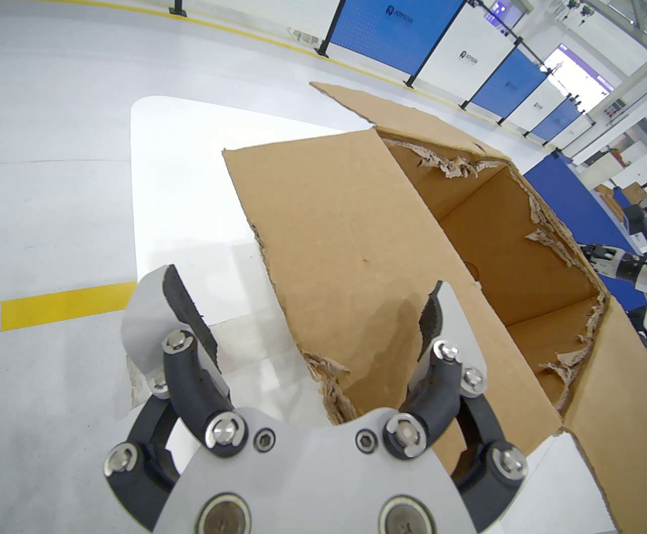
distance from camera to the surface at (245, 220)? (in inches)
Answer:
11.7 inches
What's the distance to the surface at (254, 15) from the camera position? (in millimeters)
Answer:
2112 millimeters
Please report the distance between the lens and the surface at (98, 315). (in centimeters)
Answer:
75.2 centimeters
